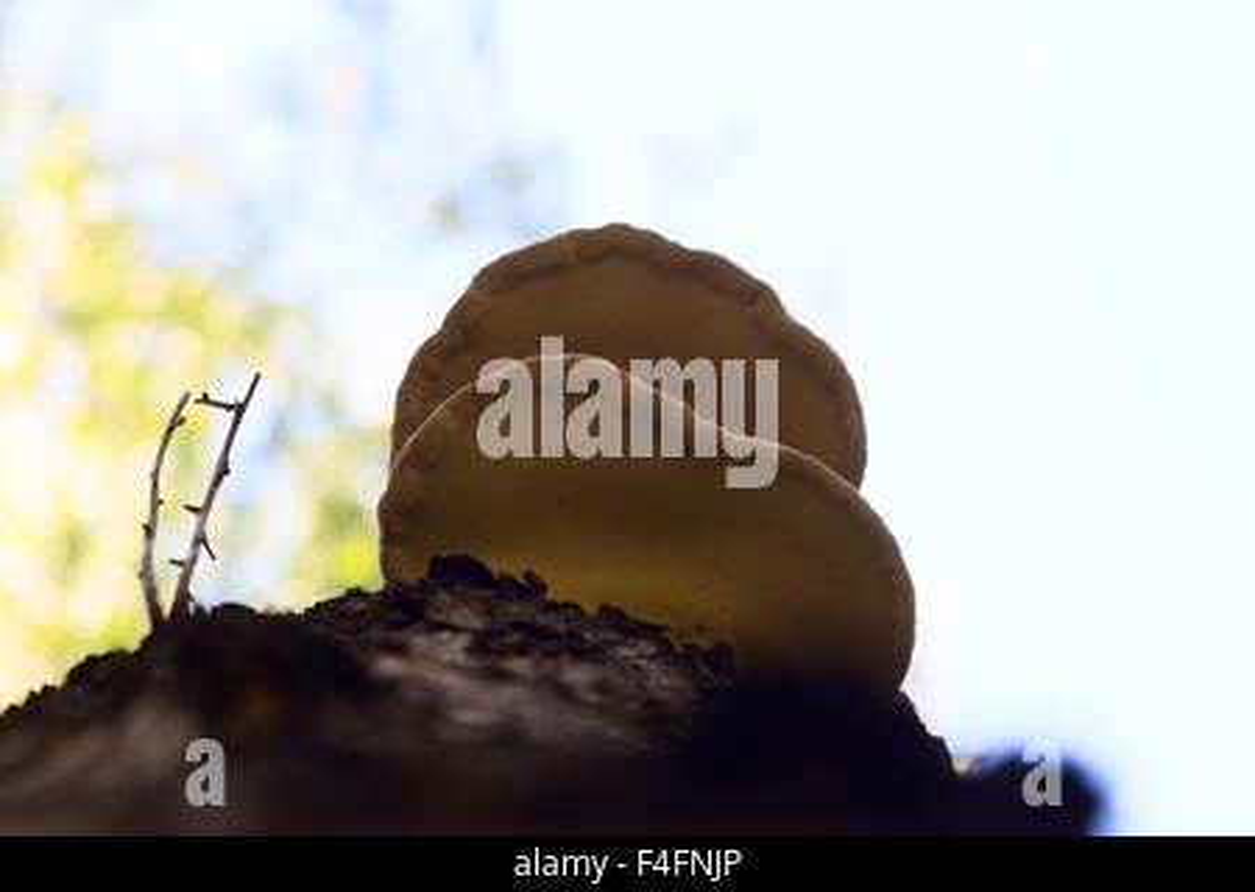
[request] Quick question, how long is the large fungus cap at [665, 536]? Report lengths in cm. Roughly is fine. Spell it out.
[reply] Sixteen centimetres
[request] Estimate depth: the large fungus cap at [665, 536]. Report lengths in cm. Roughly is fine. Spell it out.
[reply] Fifty-five centimetres
